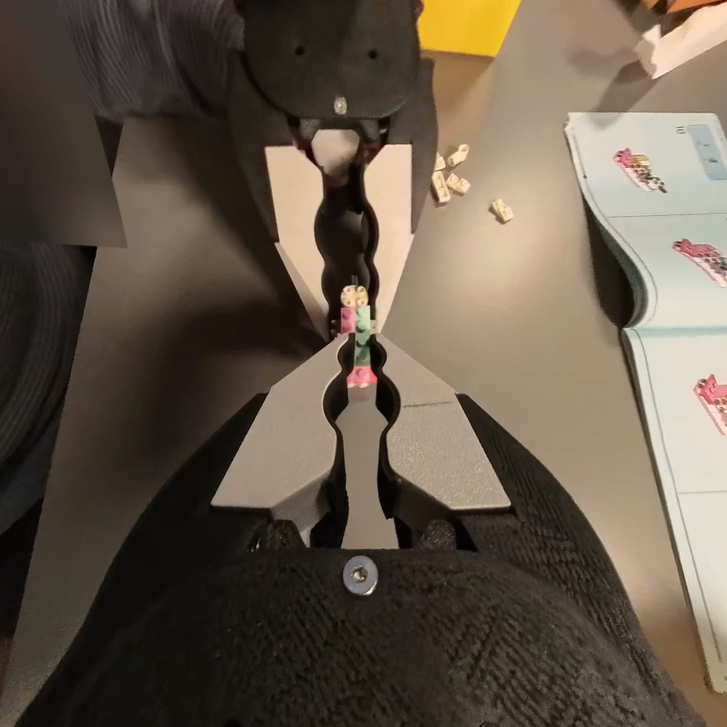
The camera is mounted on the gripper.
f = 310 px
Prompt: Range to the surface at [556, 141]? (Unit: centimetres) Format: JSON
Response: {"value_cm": 24.4}

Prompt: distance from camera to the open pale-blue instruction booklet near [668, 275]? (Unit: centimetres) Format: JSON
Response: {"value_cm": 19.0}

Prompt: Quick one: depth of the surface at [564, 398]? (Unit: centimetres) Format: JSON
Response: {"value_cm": 19.3}

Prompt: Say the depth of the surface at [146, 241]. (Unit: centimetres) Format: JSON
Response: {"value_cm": 21.3}

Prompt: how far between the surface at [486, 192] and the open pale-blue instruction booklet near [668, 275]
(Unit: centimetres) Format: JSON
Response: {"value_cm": 12.9}

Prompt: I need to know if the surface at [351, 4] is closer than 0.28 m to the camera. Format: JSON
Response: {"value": true}

